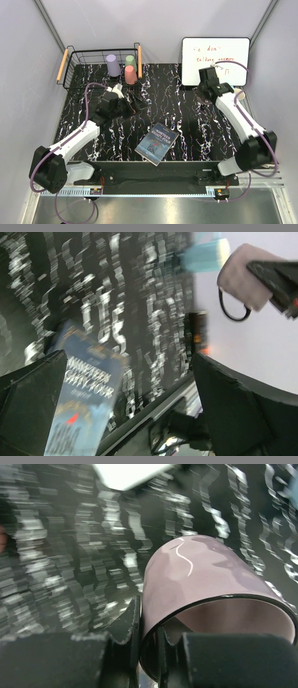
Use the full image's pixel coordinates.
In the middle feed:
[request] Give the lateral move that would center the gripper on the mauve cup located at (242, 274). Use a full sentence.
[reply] The TCP must translate sideways to align with the mauve cup located at (242, 274), by 17.5 centimetres to the right.
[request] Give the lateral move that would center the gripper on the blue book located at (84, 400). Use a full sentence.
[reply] The TCP must translate sideways to align with the blue book located at (84, 400), by 7.1 centimetres to the left.
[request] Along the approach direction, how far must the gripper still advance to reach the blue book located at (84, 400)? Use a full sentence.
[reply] Projected onto the approach axis, the distance from the fingertips to the blue book located at (84, 400) comes to 4.6 centimetres.
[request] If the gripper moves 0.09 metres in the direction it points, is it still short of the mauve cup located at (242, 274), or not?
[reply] Yep.
